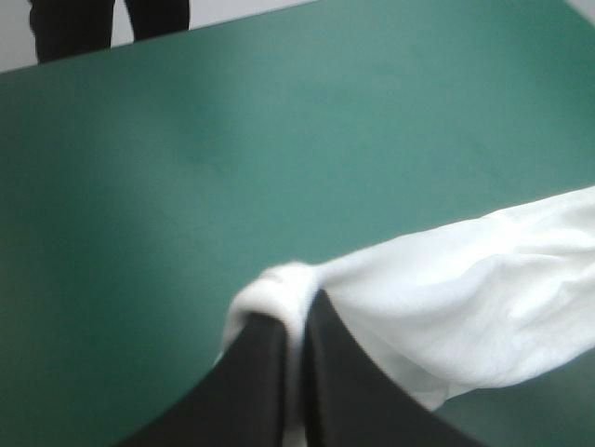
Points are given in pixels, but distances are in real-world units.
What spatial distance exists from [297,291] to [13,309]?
0.45m

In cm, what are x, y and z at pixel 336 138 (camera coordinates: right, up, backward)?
(5.4, 8.0, -58.7)

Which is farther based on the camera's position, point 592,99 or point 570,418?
point 592,99

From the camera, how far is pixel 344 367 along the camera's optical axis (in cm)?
8.0

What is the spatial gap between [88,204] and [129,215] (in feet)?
0.16

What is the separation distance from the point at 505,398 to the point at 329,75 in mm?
442

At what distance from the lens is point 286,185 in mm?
544

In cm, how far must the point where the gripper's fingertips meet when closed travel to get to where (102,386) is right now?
37.4

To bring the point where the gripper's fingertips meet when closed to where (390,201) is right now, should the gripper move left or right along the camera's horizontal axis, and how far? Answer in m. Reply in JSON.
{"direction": "right", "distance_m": 0.113}

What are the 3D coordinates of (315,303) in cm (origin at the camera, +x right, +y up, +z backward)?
(0.5, -2.4, -10.6)

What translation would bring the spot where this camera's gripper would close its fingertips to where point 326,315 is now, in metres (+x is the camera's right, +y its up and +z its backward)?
(0.006, 0.007, 0.020)

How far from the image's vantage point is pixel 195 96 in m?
0.61

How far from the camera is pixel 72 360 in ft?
1.41

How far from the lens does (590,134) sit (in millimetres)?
616

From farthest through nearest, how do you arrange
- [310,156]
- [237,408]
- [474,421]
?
[310,156] > [474,421] > [237,408]

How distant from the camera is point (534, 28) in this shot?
2.380 feet

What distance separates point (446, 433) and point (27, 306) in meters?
0.49

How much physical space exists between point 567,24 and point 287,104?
0.48 m

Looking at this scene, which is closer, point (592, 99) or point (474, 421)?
point (474, 421)

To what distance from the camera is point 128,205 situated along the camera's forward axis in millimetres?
518

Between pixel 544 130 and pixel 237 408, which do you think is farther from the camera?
pixel 544 130

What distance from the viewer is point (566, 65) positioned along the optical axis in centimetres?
68.4

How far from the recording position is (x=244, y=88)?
2.041ft

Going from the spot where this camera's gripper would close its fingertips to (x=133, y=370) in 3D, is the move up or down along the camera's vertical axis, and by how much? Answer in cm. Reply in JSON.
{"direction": "down", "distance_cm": 12.5}

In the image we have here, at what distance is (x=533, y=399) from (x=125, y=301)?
15.86 inches

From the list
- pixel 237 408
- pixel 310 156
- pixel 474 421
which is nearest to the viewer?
pixel 237 408

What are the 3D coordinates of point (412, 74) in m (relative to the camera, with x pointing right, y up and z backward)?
(0.168, 0.178, -0.655)
